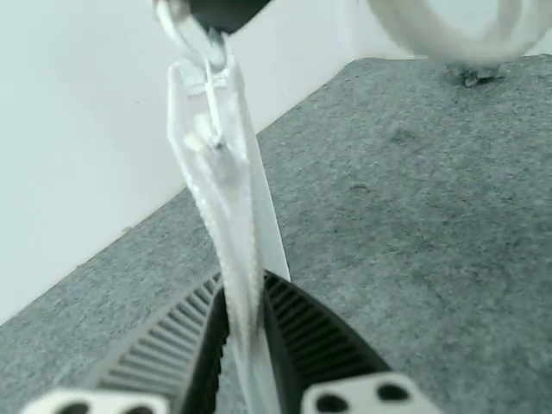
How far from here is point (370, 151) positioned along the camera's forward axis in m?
0.431

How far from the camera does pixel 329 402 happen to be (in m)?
0.072

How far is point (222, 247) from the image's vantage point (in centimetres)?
11.9

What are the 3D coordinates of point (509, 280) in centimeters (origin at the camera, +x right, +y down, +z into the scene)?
(16.2, 4.9, 27.3)

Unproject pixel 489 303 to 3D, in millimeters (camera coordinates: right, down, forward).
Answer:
(145, 63, 266)

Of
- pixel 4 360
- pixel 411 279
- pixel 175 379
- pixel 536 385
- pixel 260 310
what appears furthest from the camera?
pixel 4 360

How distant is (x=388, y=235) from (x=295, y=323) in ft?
0.845

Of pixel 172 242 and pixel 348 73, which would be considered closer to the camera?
pixel 172 242

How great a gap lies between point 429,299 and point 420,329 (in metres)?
0.024

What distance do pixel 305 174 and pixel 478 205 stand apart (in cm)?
18.0

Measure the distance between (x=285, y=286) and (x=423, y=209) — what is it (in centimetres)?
26.6

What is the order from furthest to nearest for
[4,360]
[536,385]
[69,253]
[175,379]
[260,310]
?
[69,253], [4,360], [536,385], [260,310], [175,379]

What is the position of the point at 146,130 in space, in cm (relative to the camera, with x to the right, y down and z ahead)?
(-17.0, -10.4, 50.9)

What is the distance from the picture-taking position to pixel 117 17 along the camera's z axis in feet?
1.501

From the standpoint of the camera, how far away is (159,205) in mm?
555

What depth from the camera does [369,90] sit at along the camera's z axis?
52.4 centimetres

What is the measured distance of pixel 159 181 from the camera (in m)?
0.542

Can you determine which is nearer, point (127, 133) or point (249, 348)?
point (249, 348)

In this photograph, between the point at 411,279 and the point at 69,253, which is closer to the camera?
the point at 411,279

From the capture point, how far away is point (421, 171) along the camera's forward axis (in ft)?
1.251

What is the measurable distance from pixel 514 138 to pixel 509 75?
11.9 centimetres

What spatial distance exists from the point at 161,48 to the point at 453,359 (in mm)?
469

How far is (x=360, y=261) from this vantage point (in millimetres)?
326
